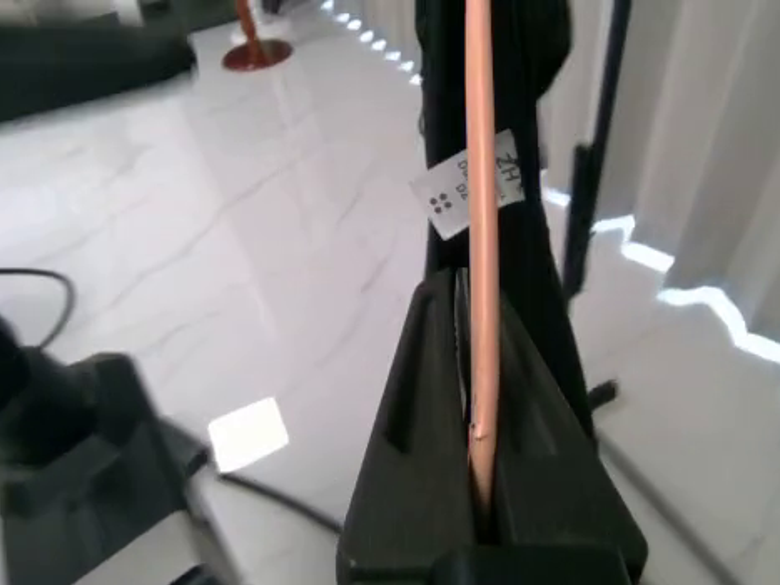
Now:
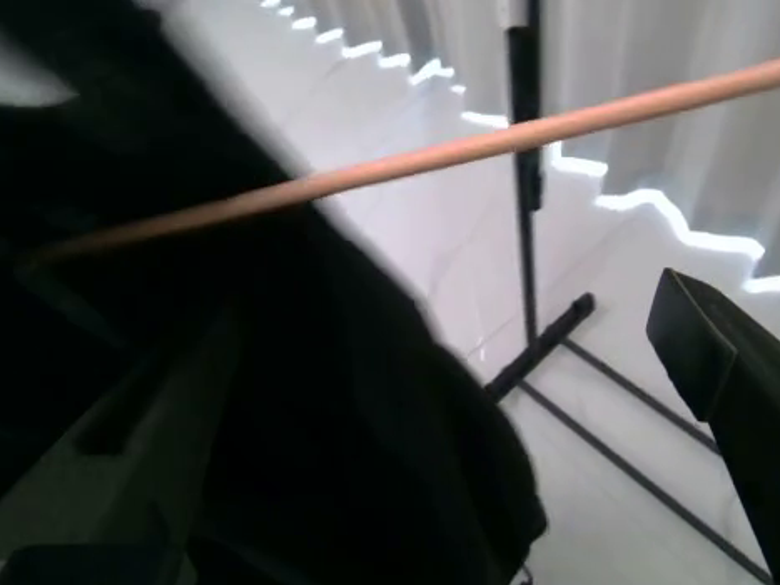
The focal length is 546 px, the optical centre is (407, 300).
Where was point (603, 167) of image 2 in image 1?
[670, 261]
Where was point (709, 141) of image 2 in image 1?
[771, 254]
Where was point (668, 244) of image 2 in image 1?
[716, 344]
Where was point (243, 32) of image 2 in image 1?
[361, 79]
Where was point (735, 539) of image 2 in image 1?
out of view
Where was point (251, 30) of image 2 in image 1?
[368, 79]
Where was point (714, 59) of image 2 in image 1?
out of view
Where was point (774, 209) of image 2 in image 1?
out of view
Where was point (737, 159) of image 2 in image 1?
out of view
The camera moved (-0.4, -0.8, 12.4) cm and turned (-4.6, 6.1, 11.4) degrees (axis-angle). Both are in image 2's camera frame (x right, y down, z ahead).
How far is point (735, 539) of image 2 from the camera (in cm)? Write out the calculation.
Same point in image 1: out of view, so can't triangulate
Depth ~ 94.6 cm
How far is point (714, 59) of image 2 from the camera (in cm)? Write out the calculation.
Same point in image 1: out of view, so can't triangulate
Depth ~ 110.9 cm
